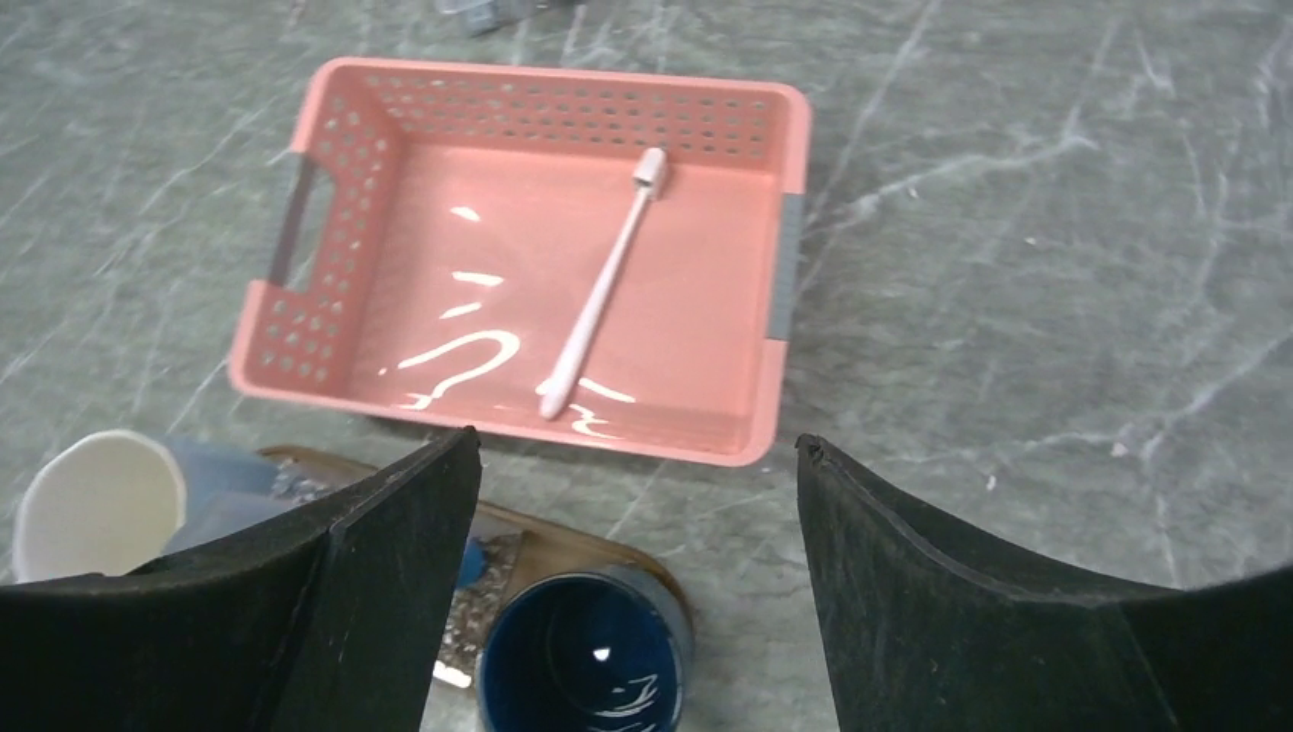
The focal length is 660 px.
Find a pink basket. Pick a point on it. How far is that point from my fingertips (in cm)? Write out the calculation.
Where the fingertips would meet: at (632, 446), depth ≈ 14.9 cm
Pink basket: at (478, 156), depth ≈ 46.4 cm
Ahead = object depth − fingertip depth = 46.4 − 14.9 = 31.5 cm
Right of the fingertips ≈ -12.1 cm
Down from the fingertips ≈ -16.4 cm
Distance = √(ahead² + right² + down²) = √(31.5² + (-12.1)² + (-16.4)²) = 37.5 cm
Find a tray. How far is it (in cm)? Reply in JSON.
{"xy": [549, 549], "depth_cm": 37.6}
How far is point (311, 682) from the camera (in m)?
0.08
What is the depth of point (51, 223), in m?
0.50
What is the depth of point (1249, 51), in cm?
42.3
